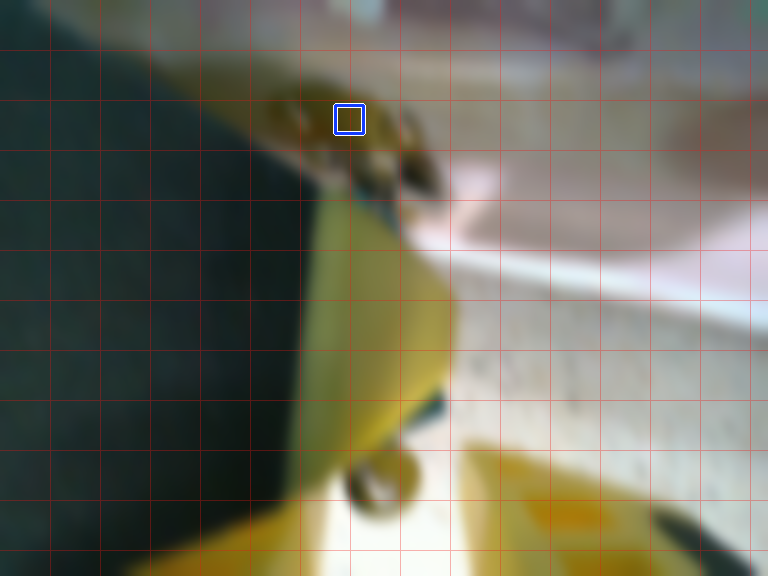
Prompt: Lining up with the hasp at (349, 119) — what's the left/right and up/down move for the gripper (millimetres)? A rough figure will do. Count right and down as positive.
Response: (-7, -64)

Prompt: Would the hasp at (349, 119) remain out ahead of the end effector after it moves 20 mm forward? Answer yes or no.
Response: No

